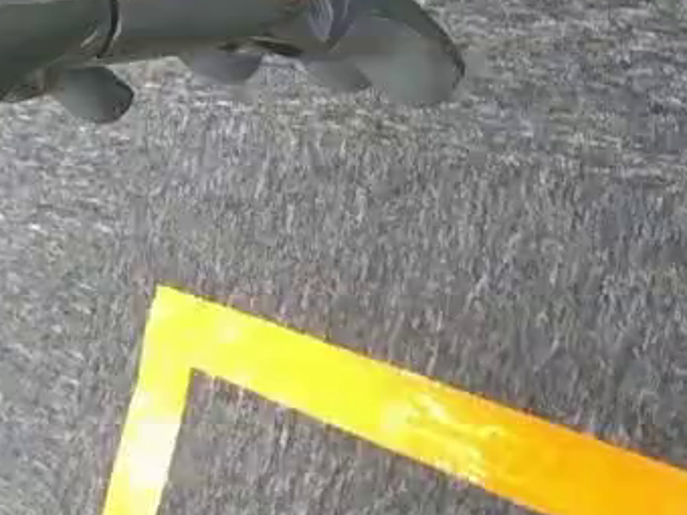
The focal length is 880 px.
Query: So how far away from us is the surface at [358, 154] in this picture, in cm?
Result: 65.2
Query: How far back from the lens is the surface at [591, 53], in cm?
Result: 58.2
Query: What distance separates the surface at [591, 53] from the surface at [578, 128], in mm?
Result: 48
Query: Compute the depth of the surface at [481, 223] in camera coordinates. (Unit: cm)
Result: 60.7
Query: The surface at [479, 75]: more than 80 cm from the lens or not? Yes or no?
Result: no
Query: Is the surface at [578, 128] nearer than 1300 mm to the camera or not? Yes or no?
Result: yes
